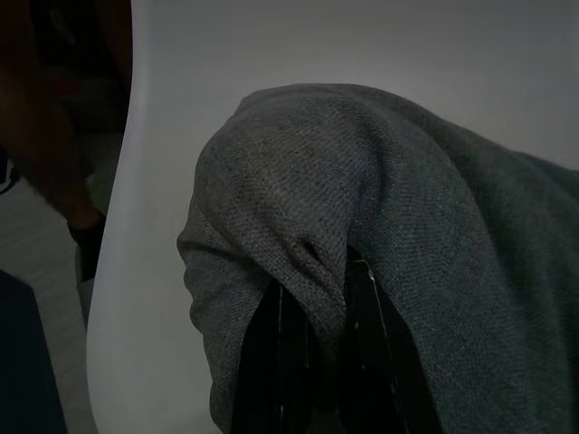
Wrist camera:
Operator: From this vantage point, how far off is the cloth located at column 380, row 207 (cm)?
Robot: Its depth is about 10.4 centimeters.
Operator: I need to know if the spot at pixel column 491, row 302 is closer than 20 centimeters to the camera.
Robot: Yep
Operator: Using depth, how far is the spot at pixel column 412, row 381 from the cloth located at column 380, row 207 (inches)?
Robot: It's about 1.9 inches.
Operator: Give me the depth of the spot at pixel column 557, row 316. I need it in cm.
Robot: 10.9 centimeters or so.
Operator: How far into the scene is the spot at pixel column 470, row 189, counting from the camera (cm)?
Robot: 12.5 centimeters from the camera.
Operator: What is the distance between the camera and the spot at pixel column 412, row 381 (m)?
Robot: Maybe 0.065 meters.
